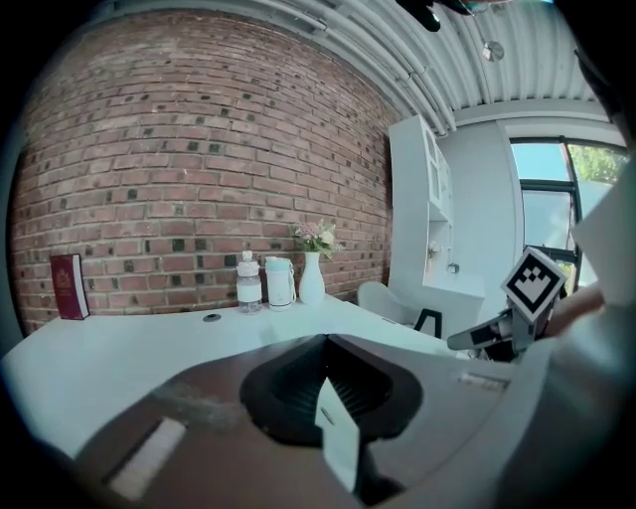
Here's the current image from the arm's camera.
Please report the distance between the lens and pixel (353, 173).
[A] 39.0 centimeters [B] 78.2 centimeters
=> [B] 78.2 centimeters
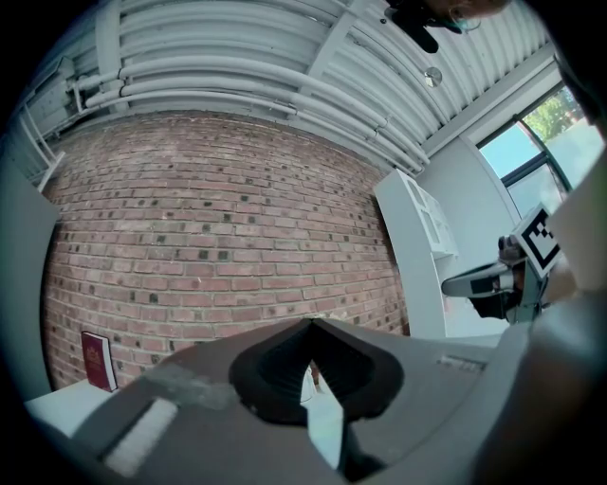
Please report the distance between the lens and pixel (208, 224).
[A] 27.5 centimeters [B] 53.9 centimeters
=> [B] 53.9 centimeters
